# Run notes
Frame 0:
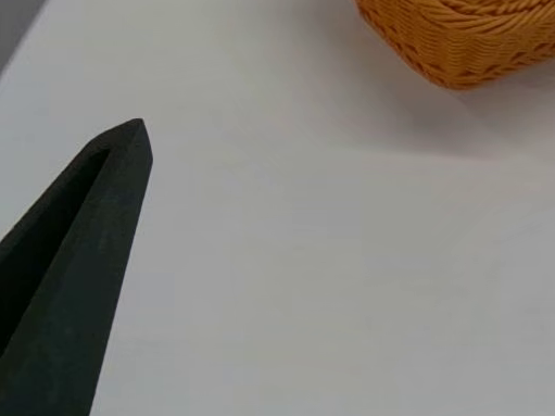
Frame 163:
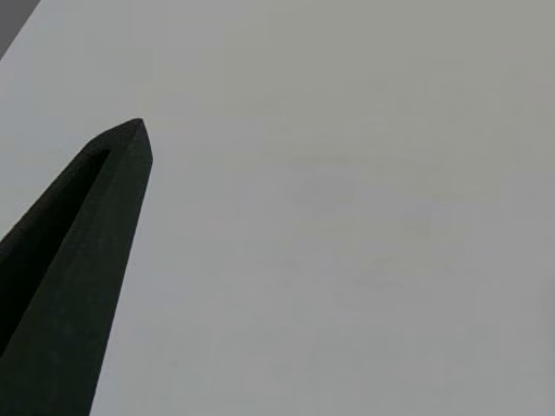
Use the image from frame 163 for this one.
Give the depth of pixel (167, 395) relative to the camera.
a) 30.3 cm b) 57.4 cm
a) 30.3 cm
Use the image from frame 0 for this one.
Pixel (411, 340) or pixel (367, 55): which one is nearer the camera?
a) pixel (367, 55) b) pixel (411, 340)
b) pixel (411, 340)
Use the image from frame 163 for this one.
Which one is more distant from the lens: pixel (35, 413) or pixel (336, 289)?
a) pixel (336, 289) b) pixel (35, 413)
a) pixel (336, 289)
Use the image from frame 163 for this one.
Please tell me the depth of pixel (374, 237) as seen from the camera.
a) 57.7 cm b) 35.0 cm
b) 35.0 cm
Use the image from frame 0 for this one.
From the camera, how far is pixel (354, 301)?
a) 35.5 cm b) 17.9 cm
a) 35.5 cm
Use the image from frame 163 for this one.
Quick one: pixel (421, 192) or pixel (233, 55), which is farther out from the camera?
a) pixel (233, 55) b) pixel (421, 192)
a) pixel (233, 55)
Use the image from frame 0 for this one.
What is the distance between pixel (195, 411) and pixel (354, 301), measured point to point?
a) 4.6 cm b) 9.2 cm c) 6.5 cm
b) 9.2 cm
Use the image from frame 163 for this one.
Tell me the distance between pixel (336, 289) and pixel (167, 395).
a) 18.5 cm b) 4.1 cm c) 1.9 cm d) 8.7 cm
d) 8.7 cm
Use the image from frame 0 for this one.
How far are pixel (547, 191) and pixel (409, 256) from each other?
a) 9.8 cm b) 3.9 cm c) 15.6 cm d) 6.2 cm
a) 9.8 cm
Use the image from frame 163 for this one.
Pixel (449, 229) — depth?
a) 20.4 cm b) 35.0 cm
b) 35.0 cm
